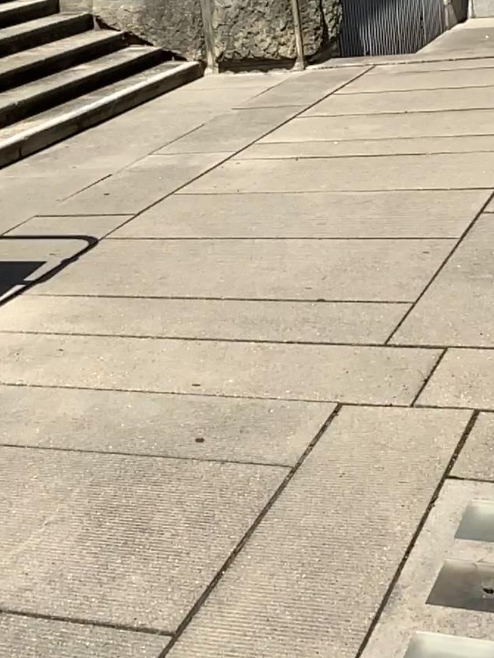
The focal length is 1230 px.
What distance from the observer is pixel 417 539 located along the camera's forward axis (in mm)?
2829

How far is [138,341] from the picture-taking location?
4225mm

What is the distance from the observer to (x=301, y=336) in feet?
13.5

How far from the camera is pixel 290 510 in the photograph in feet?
9.99

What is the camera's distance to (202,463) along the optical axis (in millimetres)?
3339
